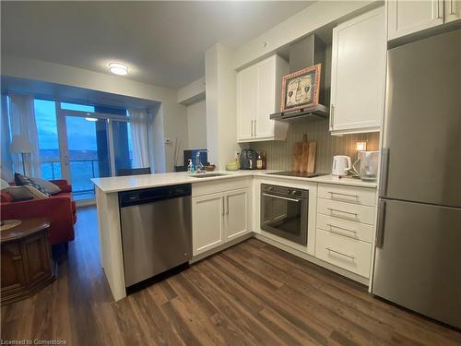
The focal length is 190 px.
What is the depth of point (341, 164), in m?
1.893
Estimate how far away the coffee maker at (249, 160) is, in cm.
287.5
